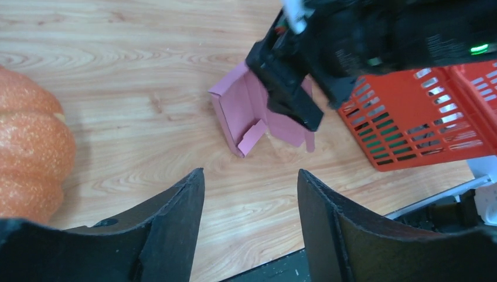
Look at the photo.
1. If a curtain were drawn across the photo starting from the right edge, would the red basket at (418, 116) be hidden before the centre is?
yes
2. The red basket at (418, 116) would vanish from the frame earliest under a pan in which direction, left or right?
left
3. Which edge of the photo, right or left, is the orange pumpkin nearer to?
left
